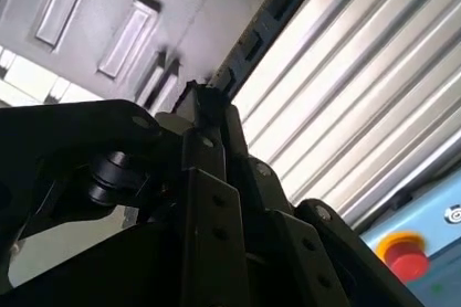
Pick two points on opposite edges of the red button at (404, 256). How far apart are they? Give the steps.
Real size ≈ 3.0 cm
Endpoints: (397, 243), (416, 278)
Size in pixels = √((416 - 397)² + (278 - 243)²) = 40 px
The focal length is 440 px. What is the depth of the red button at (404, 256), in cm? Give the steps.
Depth = focal length · real size / size in pixels = 440 · 3.0 / 40 = 33.0 cm
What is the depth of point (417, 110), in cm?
31.4
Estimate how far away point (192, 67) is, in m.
0.288
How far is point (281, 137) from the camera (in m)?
0.324
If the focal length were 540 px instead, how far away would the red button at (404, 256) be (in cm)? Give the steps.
Depth = focal length · real size / size in pixels = 540 · 3.0 / 40 = 40.5 cm
